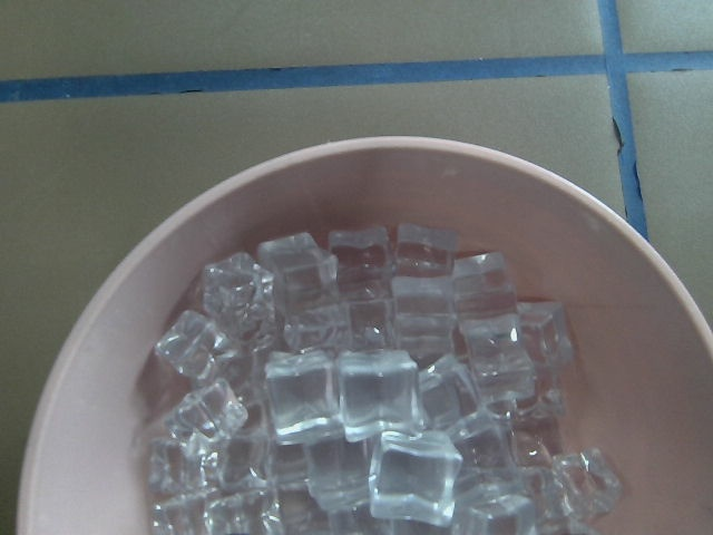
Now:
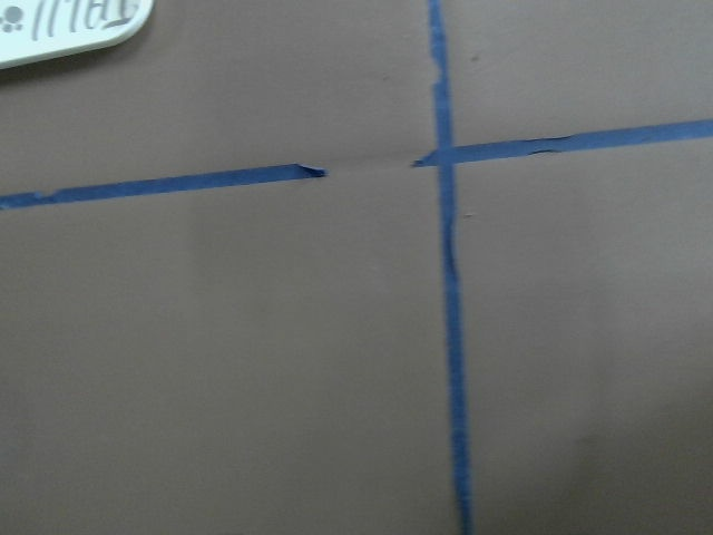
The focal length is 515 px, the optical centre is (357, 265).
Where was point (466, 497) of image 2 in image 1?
out of view
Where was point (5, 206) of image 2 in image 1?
out of view
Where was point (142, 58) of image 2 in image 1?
out of view
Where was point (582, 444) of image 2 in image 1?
out of view
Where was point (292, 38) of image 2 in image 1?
out of view
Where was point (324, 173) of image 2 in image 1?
out of view
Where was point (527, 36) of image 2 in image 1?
out of view
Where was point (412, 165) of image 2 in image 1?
out of view
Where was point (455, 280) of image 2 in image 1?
out of view
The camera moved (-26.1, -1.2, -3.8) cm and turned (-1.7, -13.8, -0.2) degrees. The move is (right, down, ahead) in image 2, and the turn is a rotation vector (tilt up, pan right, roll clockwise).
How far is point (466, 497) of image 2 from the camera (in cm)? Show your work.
In image 1: out of view, so can't triangulate
Estimated depth: about 30.0 cm
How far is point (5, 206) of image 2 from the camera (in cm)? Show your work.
In image 1: out of view, so can't triangulate
Estimated depth: about 35.1 cm
